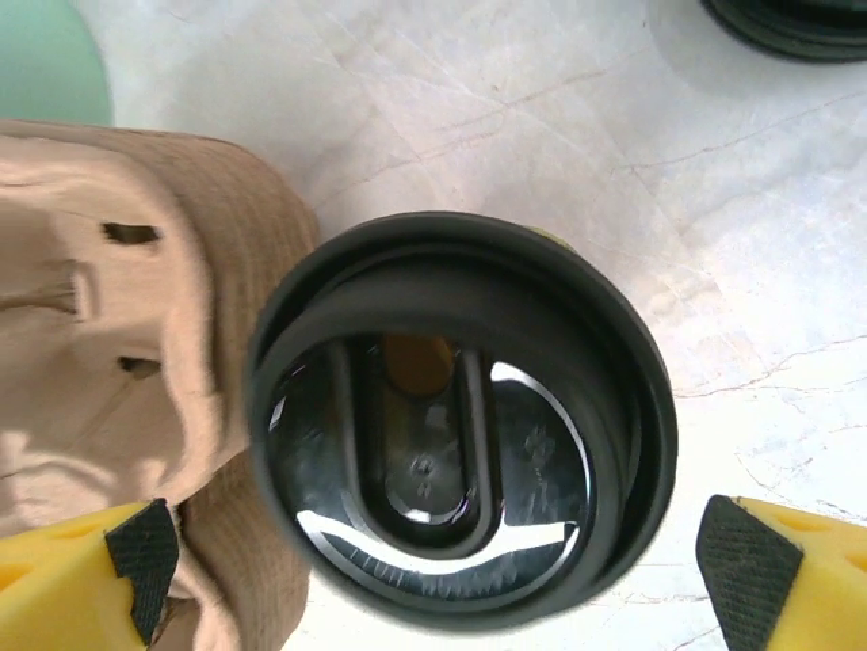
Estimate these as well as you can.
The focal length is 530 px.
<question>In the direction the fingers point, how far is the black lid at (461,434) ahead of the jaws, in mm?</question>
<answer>about 8 millimetres</answer>
